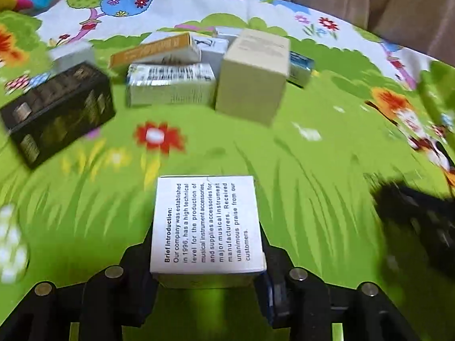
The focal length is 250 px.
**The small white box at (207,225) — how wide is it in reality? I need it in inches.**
Around 1.6 inches

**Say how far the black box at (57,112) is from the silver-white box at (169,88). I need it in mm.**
Around 90 millimetres

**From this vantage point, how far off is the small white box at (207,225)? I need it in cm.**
Around 8.8 centimetres

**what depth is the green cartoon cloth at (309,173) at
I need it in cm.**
Around 16.8 centimetres

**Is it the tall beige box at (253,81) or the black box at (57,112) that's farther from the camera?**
The tall beige box

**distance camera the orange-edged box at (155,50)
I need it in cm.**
Around 19.3 centimetres

